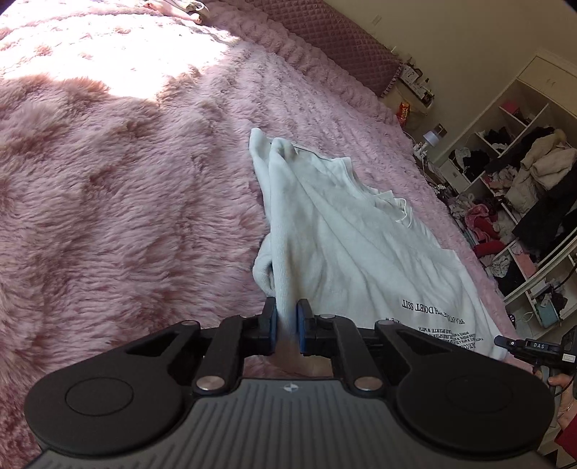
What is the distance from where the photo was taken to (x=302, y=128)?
504 millimetres

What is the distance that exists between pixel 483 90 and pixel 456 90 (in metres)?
0.378

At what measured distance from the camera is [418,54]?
1.792 m

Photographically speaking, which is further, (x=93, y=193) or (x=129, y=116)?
(x=129, y=116)

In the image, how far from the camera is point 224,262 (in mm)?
179

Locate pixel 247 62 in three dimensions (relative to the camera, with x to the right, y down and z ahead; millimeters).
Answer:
(-126, -541, 686)

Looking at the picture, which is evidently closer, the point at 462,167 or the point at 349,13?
the point at 349,13

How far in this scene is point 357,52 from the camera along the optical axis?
63.85 inches

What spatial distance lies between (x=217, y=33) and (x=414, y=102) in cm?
173.8

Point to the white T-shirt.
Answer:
(346, 245)

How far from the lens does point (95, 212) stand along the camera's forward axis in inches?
5.22

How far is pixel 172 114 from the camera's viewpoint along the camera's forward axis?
234 millimetres

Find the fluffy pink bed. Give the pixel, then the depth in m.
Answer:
(126, 202), 0.152 m

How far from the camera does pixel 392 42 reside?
5.702 ft

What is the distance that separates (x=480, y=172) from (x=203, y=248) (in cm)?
296.4

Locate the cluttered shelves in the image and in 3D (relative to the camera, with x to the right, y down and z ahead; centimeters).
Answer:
[515, 187], at (196.5, -46.3, 168.7)

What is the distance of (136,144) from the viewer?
0.186m

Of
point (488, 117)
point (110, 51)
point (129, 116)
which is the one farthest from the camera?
point (488, 117)

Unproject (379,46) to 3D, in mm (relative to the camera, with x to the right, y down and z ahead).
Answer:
(709, -1528, 1634)

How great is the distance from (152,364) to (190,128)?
0.228 metres
